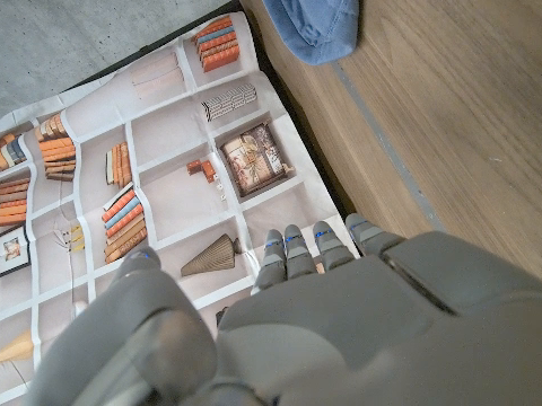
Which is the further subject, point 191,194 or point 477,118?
point 191,194

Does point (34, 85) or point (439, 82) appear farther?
point (34, 85)

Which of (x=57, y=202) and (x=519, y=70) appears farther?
(x=57, y=202)

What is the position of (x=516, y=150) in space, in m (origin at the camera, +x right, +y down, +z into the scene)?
(0.154, -0.030, 0.169)

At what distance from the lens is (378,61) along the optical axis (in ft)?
0.879

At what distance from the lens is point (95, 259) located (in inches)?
21.38

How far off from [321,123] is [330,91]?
98mm

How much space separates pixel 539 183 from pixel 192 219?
1.695ft

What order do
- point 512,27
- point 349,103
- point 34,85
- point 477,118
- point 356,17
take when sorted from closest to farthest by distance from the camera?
point 512,27, point 477,118, point 356,17, point 349,103, point 34,85

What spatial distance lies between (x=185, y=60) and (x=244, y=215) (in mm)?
430

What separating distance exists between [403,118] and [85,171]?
706mm

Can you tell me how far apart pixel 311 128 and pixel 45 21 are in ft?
2.847

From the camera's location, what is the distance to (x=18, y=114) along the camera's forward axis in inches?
27.12

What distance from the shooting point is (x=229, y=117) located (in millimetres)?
607

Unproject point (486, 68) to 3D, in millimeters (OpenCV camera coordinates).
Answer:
(134, -77, 169)

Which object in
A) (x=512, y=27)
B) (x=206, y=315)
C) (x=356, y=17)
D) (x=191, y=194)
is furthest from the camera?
(x=191, y=194)

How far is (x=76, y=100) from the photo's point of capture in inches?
26.87

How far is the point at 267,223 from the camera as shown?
1.694ft

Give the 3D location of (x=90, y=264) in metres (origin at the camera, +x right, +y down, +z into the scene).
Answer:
(-0.410, 0.129, 0.540)

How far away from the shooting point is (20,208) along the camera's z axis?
0.608 metres

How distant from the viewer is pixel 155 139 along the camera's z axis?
619 millimetres

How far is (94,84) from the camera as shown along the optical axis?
0.690 meters

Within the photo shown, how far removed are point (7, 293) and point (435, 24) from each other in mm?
865
